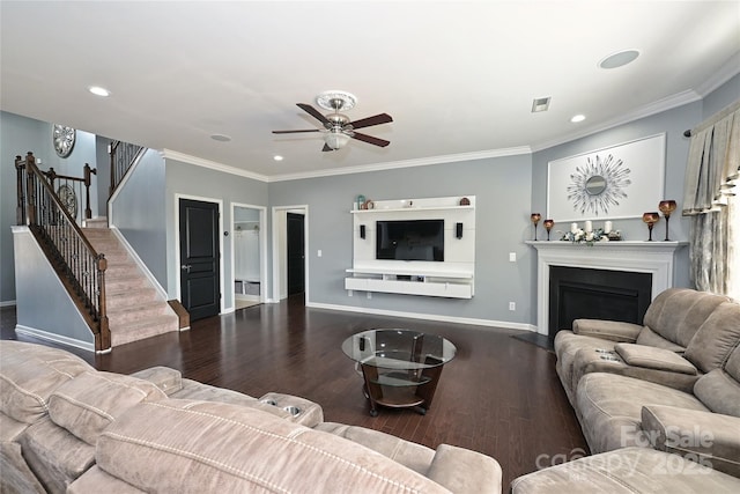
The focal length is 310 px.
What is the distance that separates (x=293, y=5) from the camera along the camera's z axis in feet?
5.94

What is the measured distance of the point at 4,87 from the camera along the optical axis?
2.76 meters

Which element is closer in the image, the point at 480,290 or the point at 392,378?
the point at 392,378

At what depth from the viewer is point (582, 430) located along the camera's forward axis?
2.21 m

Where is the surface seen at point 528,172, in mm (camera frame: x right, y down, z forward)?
(2360, -1098, 4621)

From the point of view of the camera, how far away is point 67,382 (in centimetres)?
102

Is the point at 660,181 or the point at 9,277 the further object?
the point at 9,277

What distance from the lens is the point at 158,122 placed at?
142 inches

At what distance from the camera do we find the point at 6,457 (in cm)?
101

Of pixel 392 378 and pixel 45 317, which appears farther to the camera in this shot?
pixel 45 317

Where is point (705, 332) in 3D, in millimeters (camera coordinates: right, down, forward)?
(2191, 558, 2031)

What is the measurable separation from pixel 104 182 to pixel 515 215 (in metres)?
7.69

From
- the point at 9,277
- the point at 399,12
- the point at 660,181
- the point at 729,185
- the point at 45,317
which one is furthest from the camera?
the point at 9,277

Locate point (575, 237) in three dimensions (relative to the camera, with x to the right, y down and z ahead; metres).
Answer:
(2.46, -0.11, 3.74)

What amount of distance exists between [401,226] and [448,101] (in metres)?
2.60

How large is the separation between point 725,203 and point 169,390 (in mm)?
4064

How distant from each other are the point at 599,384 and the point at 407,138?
334 cm

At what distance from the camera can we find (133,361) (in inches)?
140

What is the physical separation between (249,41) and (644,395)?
3.33m

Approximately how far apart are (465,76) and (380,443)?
270cm

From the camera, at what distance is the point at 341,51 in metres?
2.25

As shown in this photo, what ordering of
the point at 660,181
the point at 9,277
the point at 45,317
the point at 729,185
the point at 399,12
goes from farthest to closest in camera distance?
the point at 9,277, the point at 45,317, the point at 660,181, the point at 729,185, the point at 399,12

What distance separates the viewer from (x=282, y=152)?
478 cm
